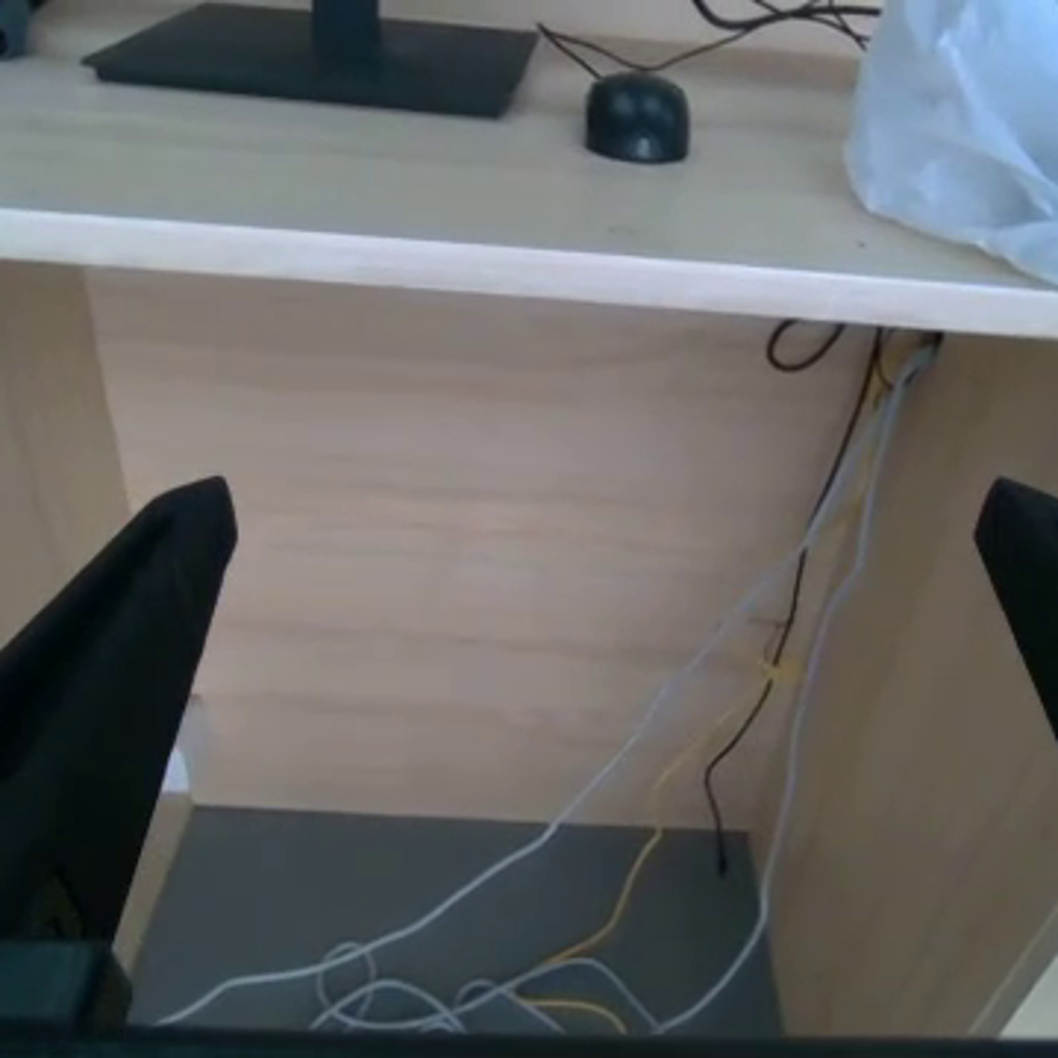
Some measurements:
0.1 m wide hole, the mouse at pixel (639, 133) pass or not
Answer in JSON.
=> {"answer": true}
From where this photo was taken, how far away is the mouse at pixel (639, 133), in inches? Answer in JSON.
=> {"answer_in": 17.9}
